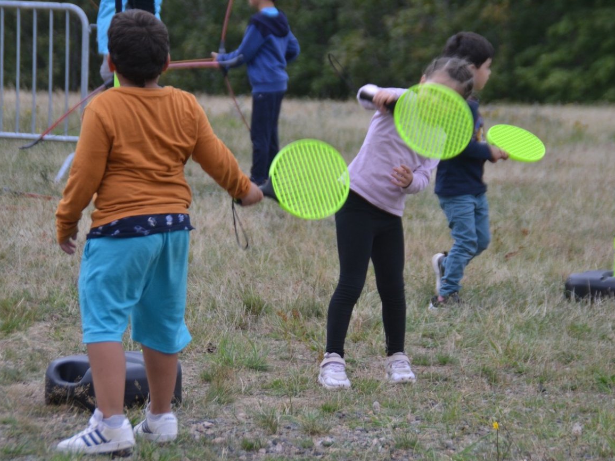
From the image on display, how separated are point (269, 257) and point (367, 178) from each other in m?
3.93

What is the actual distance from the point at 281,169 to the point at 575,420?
1634mm

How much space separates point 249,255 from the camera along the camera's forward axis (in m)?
11.2

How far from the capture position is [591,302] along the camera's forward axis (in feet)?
33.5

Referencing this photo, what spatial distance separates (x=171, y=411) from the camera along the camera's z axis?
6425 millimetres

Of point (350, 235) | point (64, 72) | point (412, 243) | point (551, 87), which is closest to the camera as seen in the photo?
point (350, 235)

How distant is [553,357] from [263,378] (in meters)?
1.62

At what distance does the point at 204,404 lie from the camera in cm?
683

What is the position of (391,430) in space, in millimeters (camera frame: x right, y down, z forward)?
(325, 780, 6363)

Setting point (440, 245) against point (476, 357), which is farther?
point (440, 245)

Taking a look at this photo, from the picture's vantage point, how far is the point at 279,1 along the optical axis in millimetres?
68055

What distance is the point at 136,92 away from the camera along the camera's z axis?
548 centimetres

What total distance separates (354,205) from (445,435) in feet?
4.19

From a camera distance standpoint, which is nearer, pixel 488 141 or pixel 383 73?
pixel 488 141

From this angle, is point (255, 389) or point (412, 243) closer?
point (255, 389)

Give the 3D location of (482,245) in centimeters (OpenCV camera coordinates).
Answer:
(109, 9, 1019)

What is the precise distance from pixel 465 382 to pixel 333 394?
31.6 inches

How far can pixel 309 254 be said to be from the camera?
1136 centimetres

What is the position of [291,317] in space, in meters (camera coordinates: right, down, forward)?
(-0.09, 0.48, 9.10)

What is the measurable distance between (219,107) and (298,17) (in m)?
33.7

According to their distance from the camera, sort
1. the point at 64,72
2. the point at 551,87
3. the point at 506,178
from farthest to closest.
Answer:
the point at 64,72 > the point at 551,87 > the point at 506,178

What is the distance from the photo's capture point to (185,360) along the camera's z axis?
26.0 ft

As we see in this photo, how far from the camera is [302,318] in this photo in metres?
9.13
